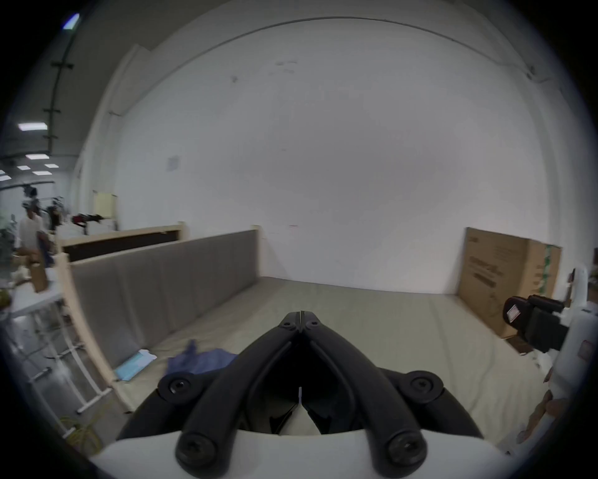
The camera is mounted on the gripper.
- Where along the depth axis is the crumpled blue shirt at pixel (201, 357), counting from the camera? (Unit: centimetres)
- About 44.2 cm from the camera.
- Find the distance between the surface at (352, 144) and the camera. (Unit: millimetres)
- I'd say 1038 mm.
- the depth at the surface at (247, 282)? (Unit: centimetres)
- 110.5 cm, roughly.
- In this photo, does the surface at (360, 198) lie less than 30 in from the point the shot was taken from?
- No.
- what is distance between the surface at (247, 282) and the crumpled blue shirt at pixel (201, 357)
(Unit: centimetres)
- About 67.3 cm apart.
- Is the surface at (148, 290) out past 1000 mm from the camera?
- No.
